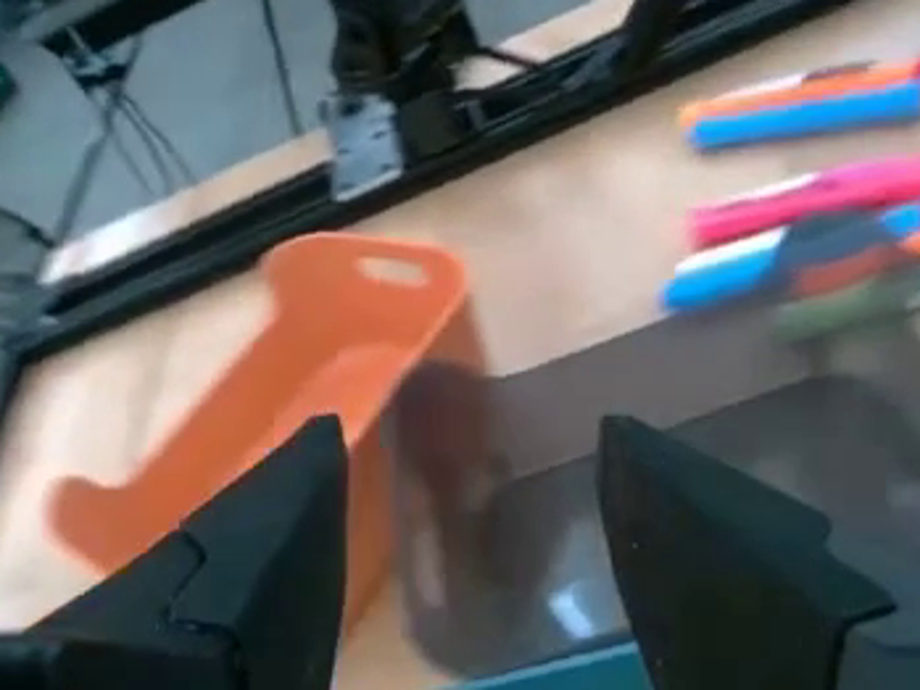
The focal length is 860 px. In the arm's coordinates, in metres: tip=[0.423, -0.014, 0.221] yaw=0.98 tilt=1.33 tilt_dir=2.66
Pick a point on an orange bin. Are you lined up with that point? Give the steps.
Orange bin: at (301, 385)
Going straight down, the gripper lands: below the image
Gap right in the image ≈ -0.151 m
Gap up in the image ≈ 0.290 m
Image right, in the arm's axes = (cos(yaw), sin(yaw)) = (cos(0.98), sin(0.98)) = (0.557, 0.830)
Image up, in the arm's axes = (-sin(yaw), cos(yaw)) = (-0.830, 0.557)
Move = gap right * image right + gap up * image up = -0.151 * (0.557, 0.830) + 0.290 * (-0.830, 0.557) = (-0.325, 0.036) m
New position = tip + move = (0.423, -0.014) + (-0.325, 0.036) = (0.098, 0.022) m
Distance to move = sqrt((-0.325)^2 + 0.036^2) = 0.327 m
Lined up (within 0.02 m)? 0.327 >= 0.02, so no
